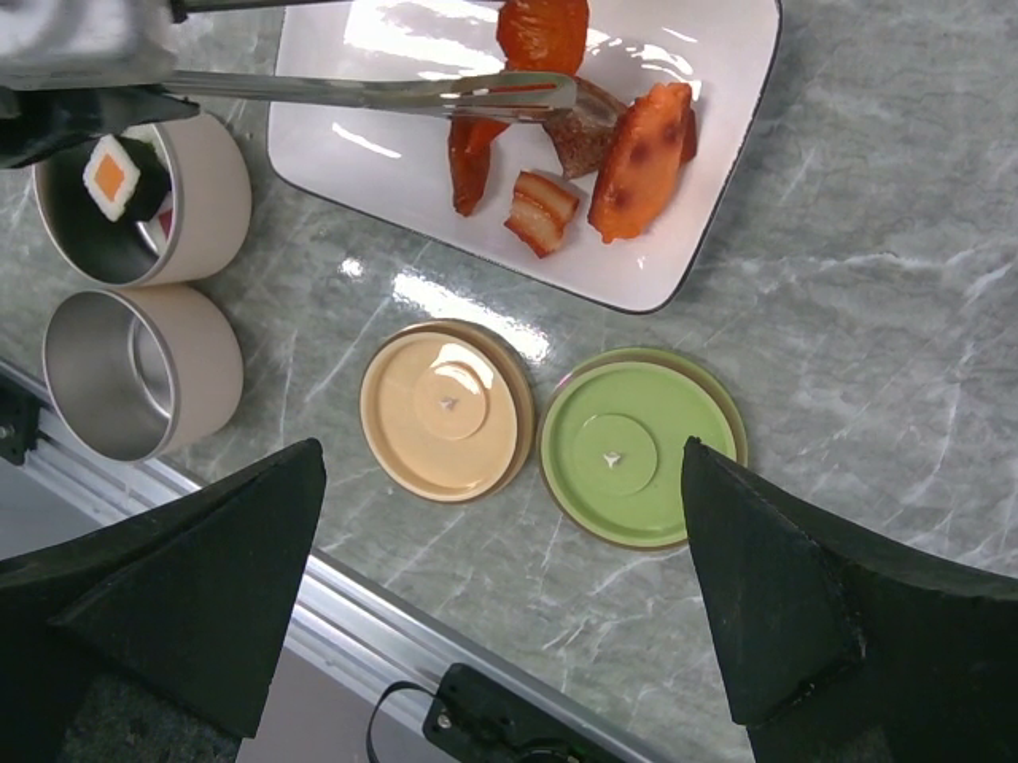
the empty lunch box bowl how wide
A rough figure will do.
around 13 centimeters
What does the orange-red chunks measure lengthwise? A rough figure will do.
around 7 centimeters
What's the minimum gripper opening that fits around the orange-red chunks? A rough figure will do.
around 4 centimeters
Estimate depth: the tan lid. A rough figure will do.
around 37 centimeters
How far into the scene is the sushi block, counting from the camera? A rough figure will do.
around 37 centimeters
